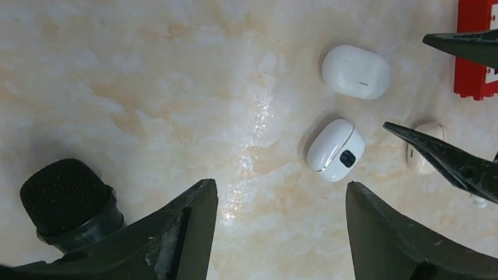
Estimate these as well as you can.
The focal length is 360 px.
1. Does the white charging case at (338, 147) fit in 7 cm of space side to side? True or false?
true
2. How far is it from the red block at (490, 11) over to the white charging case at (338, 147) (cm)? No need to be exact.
19 cm
